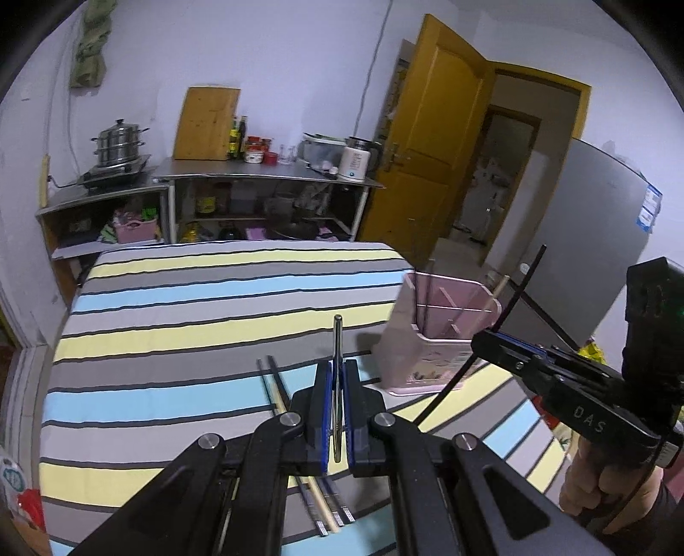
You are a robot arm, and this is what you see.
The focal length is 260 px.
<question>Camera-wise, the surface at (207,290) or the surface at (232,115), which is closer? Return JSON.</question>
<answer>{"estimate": "surface at (207,290)"}</answer>
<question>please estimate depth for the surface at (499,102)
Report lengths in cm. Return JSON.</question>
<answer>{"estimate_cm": 202.2}</answer>
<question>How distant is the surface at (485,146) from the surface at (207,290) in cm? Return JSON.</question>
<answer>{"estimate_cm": 376.7}</answer>
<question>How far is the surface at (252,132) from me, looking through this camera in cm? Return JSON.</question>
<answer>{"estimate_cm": 124.5}</answer>
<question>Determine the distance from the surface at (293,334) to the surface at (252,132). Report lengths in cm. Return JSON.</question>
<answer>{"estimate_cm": 140.3}</answer>
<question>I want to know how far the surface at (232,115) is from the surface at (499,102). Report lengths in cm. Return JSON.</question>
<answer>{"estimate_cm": 298.7}</answer>
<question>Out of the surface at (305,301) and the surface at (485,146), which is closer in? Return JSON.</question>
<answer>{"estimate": "surface at (305,301)"}</answer>
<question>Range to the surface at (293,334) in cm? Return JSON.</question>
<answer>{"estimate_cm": 38.2}</answer>
